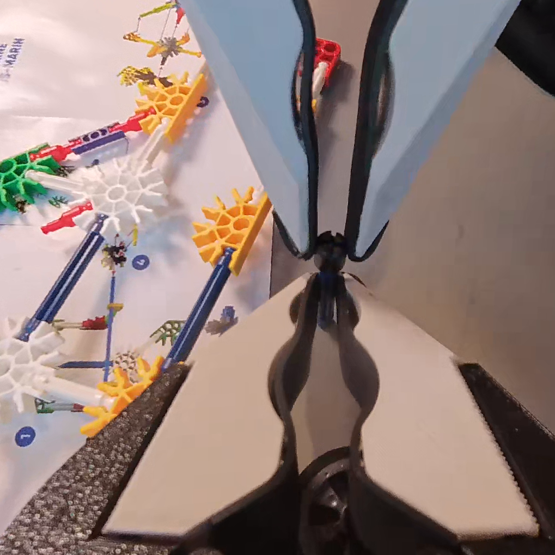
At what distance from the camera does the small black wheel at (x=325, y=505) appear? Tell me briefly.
Roughly 5.4 inches from the viewpoint.
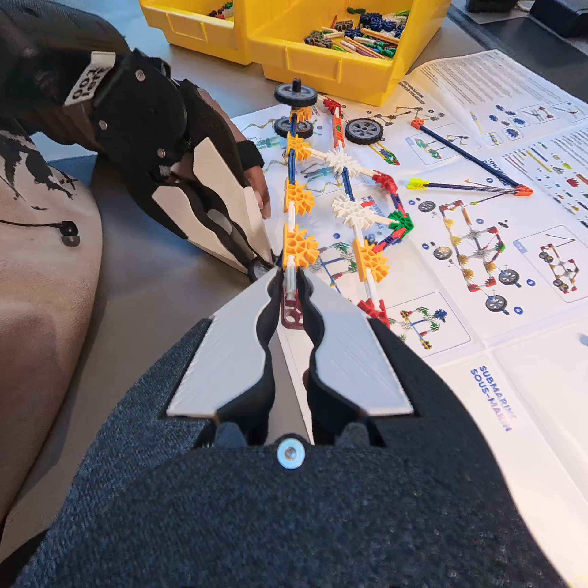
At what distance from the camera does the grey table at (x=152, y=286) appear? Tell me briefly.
Roughly 9.0 inches from the viewpoint.
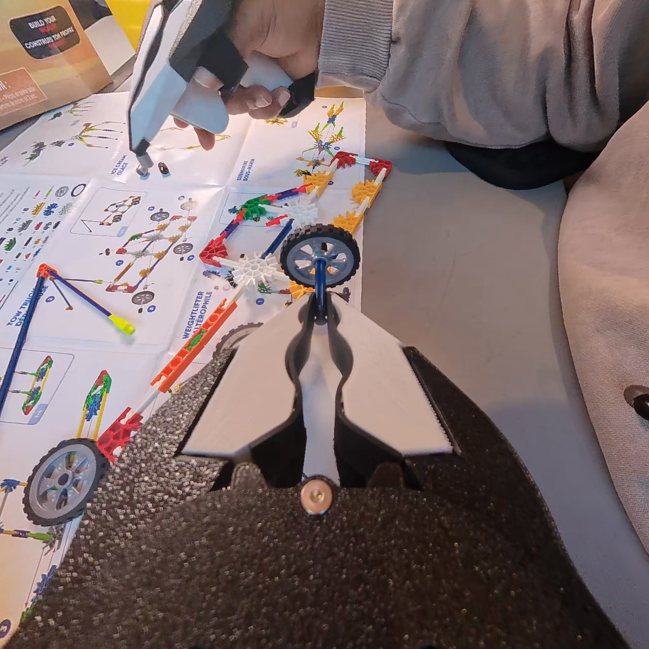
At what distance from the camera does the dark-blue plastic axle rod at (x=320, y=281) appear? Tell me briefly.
Roughly 5.7 inches from the viewpoint.
